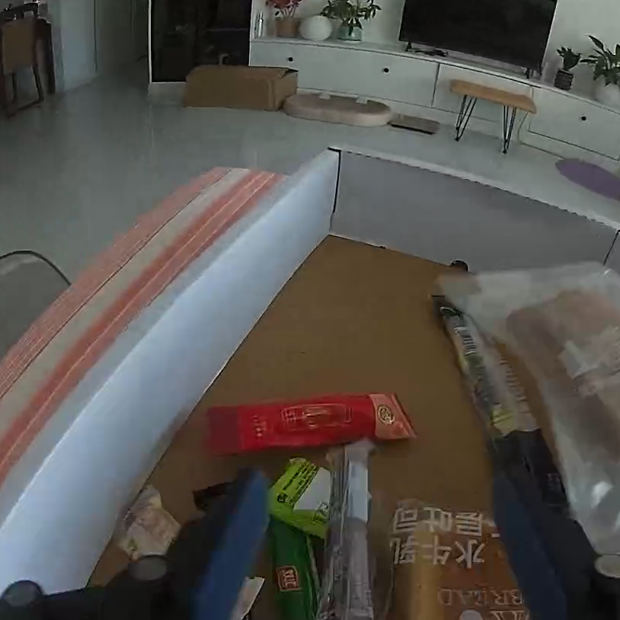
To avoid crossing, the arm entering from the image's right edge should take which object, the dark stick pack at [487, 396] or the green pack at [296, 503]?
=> The dark stick pack
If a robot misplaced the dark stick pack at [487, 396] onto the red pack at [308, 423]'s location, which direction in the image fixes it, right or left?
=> Right
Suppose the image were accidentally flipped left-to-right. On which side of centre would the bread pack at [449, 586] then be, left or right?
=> Left
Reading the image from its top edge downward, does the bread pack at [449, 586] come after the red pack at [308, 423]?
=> Yes
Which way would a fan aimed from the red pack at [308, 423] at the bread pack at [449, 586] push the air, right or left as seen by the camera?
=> Right
